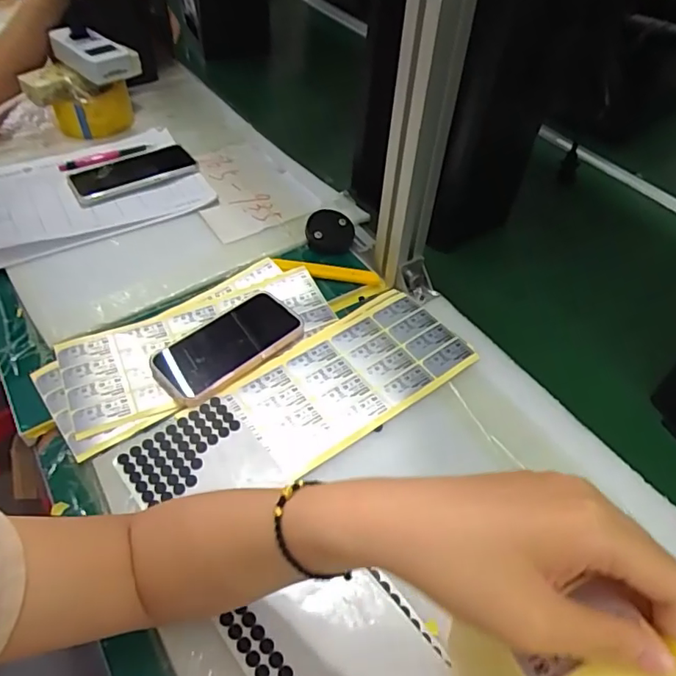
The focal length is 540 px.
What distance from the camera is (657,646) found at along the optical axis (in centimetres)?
20.6

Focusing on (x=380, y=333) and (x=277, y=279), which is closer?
(x=380, y=333)

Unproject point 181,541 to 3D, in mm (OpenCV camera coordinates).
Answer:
(-94, 122, 324)

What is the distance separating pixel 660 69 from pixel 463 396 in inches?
28.58

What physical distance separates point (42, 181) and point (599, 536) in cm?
79.5

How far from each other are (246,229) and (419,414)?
328mm

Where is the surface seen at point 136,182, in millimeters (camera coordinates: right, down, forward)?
(-271, -209, 727)

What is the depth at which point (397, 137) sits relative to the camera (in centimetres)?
52.3

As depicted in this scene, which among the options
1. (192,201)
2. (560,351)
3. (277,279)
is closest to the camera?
(277,279)

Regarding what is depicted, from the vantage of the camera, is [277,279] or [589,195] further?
[589,195]

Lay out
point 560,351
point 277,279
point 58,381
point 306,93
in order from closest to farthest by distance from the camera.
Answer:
point 58,381 → point 277,279 → point 560,351 → point 306,93

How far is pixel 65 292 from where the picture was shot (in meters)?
0.603

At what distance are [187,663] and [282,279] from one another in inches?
15.26

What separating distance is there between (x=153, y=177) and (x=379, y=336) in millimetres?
401

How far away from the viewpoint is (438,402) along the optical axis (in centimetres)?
52.2

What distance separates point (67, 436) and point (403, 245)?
384mm

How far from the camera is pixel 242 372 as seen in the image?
52.9 centimetres

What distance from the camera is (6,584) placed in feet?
0.883

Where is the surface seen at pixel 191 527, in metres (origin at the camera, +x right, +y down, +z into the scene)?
(-0.088, 0.114, 0.325)

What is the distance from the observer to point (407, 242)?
0.595 metres

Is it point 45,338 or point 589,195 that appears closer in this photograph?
point 45,338

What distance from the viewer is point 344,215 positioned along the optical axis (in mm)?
683

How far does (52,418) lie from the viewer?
49.7 cm
